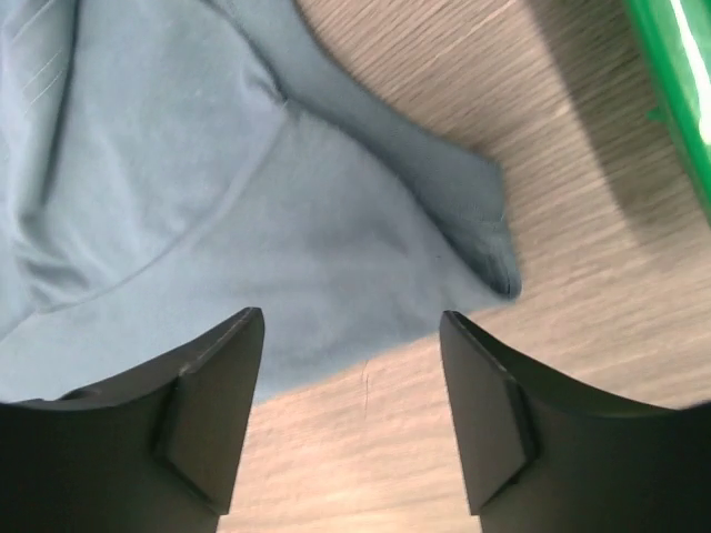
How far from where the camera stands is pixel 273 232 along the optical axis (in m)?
0.209

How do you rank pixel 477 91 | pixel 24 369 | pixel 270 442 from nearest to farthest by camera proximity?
pixel 477 91 < pixel 270 442 < pixel 24 369

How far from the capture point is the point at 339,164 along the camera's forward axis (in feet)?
0.604

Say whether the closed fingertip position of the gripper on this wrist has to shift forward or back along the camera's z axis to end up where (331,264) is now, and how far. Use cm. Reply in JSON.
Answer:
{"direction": "forward", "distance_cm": 5.4}

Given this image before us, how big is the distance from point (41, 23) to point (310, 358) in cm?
21.3

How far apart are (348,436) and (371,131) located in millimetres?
163

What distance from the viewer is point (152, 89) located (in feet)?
0.667

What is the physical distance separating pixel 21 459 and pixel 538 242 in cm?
16.3

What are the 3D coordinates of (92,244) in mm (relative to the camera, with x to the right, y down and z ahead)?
(-158, -13, 258)

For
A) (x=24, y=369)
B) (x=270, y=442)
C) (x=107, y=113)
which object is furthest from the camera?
(x=24, y=369)

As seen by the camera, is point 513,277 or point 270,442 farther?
point 270,442

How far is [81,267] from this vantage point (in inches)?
10.56

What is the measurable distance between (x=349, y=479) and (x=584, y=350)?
154 mm

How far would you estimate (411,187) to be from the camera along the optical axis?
17.7 centimetres

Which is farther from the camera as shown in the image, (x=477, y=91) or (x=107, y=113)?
(x=107, y=113)

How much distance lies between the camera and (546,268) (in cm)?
17.0

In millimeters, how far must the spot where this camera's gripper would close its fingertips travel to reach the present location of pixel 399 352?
68

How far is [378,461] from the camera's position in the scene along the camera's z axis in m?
0.240

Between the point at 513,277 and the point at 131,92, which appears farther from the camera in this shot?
the point at 131,92

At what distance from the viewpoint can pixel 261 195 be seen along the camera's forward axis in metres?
0.204

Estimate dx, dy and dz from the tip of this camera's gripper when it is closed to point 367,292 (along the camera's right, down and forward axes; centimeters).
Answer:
(0.7, -0.6, 5.3)

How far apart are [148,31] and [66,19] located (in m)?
0.049

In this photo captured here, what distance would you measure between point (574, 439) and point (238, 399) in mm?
89

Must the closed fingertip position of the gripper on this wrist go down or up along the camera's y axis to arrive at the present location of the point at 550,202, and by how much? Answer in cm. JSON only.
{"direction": "up", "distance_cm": 4.1}

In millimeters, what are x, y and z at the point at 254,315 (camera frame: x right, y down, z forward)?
(-32, 16, 138)

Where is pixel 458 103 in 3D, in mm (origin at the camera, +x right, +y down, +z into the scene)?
(37, -60, 159)

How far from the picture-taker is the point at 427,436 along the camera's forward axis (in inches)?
8.71
